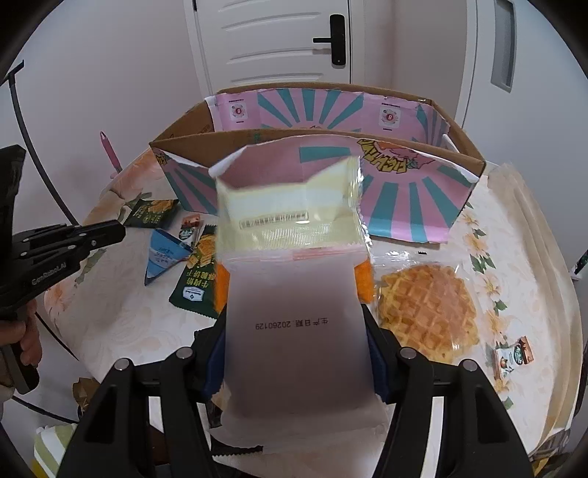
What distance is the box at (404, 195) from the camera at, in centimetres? around 16.9 centimetres
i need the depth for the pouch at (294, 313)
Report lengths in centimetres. around 9.0 centimetres
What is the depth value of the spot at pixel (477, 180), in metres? around 0.128 metres
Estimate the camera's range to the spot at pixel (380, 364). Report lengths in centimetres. around 7.1 centimetres
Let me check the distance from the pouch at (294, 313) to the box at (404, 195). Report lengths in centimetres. around 14.1 centimetres
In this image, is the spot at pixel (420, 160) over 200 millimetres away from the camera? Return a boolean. false
